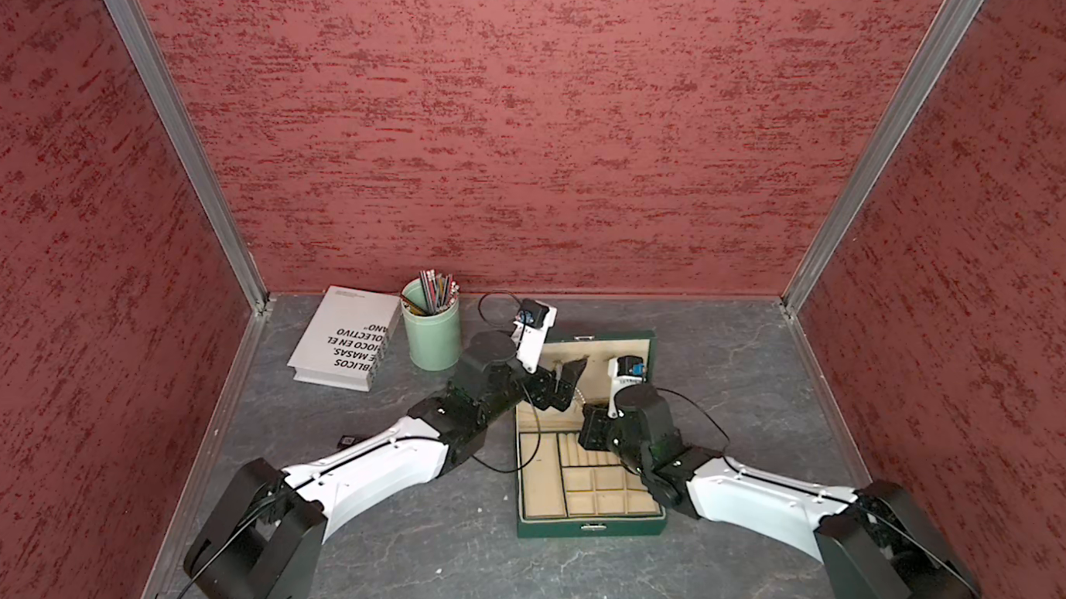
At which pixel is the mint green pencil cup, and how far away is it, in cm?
(441, 345), 104.0 cm
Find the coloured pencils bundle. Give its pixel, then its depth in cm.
(439, 291), 104.2 cm
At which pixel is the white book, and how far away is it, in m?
(343, 343), 1.093 m
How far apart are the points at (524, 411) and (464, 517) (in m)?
0.201
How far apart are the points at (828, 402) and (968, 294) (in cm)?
36.5
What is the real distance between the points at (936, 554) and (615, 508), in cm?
44.6
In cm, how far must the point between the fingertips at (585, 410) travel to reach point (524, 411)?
10.8
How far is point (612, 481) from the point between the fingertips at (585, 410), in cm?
12.3
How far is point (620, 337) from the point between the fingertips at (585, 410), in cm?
13.4
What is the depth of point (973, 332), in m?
0.801
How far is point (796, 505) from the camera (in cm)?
52.6
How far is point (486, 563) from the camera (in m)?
0.871
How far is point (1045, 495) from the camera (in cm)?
69.7
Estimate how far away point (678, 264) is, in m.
1.212
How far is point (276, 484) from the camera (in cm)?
48.9
